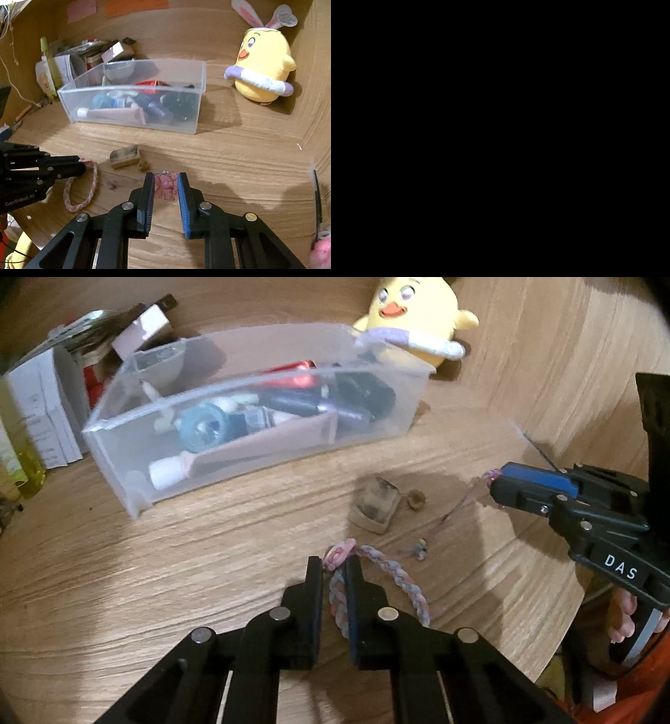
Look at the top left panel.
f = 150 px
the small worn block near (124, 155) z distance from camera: 184 mm
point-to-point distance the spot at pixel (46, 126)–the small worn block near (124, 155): 254 mm
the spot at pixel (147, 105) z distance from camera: 206 mm
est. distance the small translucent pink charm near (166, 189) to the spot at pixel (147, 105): 124 mm
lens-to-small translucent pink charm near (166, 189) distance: 122 mm
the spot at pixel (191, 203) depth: 77 mm
